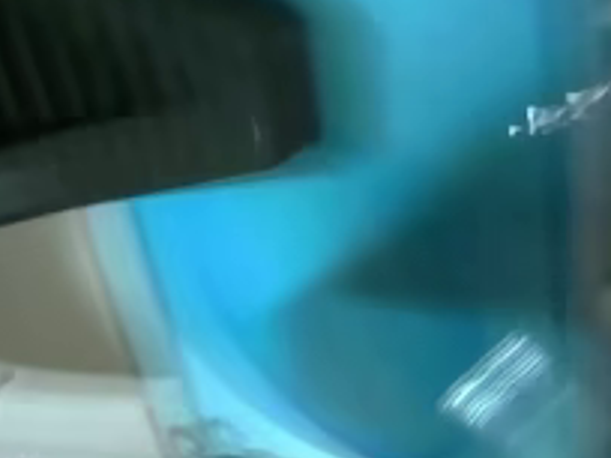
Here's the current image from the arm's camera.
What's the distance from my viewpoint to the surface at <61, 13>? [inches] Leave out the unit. 3.4
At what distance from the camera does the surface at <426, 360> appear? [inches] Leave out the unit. 3.9
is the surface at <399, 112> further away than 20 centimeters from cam no
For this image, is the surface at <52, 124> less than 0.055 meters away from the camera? no
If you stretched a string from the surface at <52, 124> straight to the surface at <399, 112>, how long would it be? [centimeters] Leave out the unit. 3.3
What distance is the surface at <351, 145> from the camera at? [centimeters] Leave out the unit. 8.9
